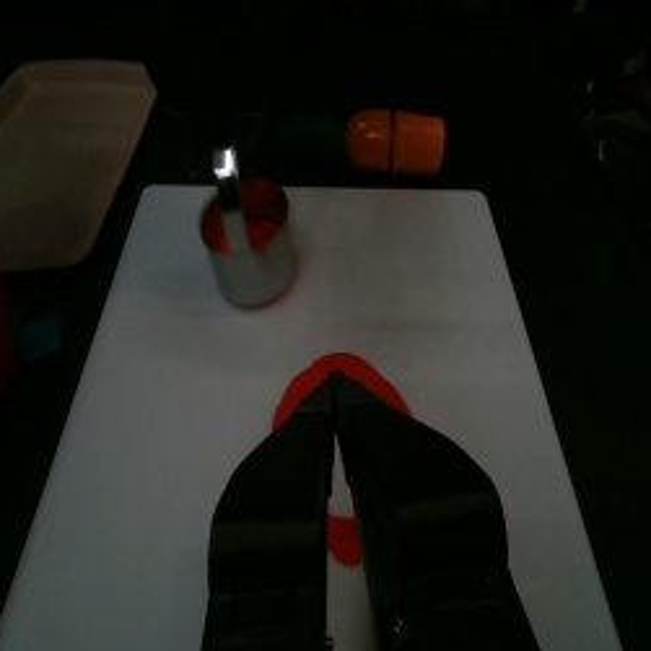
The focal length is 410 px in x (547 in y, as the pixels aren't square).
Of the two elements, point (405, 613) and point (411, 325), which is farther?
point (411, 325)

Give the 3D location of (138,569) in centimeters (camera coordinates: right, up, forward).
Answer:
(-8.7, -8.5, 18.7)

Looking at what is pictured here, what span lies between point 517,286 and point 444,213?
6.9 cm

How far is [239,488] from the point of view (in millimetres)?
79

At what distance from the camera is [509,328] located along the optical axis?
259 millimetres

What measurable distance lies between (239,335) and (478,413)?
14.6 centimetres

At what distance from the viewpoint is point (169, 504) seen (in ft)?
0.662

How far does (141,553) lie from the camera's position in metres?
0.190

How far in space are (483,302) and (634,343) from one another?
0.313 feet

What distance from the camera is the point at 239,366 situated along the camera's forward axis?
0.242 m

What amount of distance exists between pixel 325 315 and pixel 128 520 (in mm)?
140

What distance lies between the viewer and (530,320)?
264 millimetres

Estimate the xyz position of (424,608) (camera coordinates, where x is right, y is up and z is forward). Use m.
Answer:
(0.017, -0.036, 0.067)

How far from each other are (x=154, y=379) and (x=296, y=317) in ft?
0.295

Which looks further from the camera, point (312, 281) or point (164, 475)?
point (312, 281)

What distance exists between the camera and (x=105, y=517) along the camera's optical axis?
19.8 centimetres

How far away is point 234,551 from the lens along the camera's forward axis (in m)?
0.069

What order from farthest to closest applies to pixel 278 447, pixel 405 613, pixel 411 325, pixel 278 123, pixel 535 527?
pixel 278 123 → pixel 411 325 → pixel 535 527 → pixel 278 447 → pixel 405 613

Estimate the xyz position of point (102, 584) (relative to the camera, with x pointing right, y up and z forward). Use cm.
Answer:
(-10.3, -8.9, 18.4)

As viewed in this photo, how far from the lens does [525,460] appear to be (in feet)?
0.703

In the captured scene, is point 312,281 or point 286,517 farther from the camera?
point 312,281

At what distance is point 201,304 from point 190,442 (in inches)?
2.97

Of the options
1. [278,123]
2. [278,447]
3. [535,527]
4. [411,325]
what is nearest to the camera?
[278,447]
